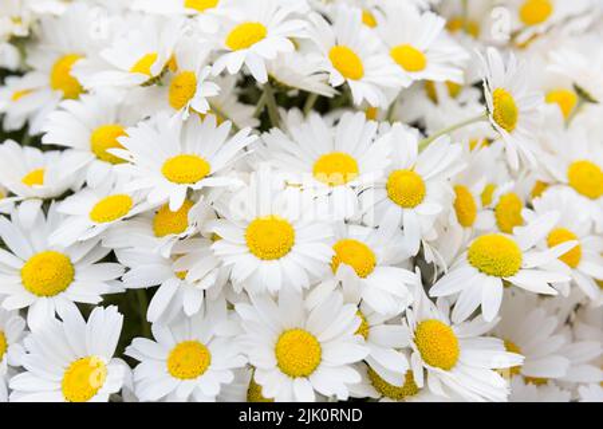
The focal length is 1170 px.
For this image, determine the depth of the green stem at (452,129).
35.6 cm
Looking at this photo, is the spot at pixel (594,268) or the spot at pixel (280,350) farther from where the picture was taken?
the spot at pixel (594,268)
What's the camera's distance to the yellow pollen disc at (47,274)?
33.8 cm
